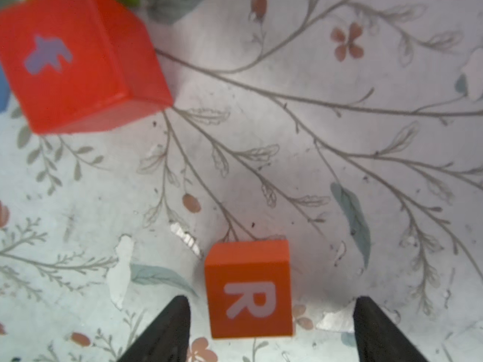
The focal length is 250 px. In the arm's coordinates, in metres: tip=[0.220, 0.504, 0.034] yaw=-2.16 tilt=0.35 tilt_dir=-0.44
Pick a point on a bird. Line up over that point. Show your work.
Bird: pixel (47, 55)
Spot straight below the gripper: (273, 313)
Gap right in the image ~ -0.057 m
Gap up in the image ~ 0.082 m
Image right, in the arm's axes = (cos(yaw), sin(yaw)) = (cos(-2.16), sin(-2.16)) = (-0.556, -0.831)
Image up, in the arm's axes = (-sin(yaw), cos(yaw)) = (0.831, -0.556)
Move = gap right * image right + gap up * image up = -0.057 * (-0.556, -0.831) + 0.082 * (0.831, -0.556) = (0.100, 0.002) m
New position = tip + move = (0.220, 0.504) + (0.100, 0.002) = (0.320, 0.506) m
Distance to move = sqrt(0.100**2 + 0.002**2) = 0.100 m
Lined up before the move (within 0.02 m)? 0.100 >= 0.02, so no
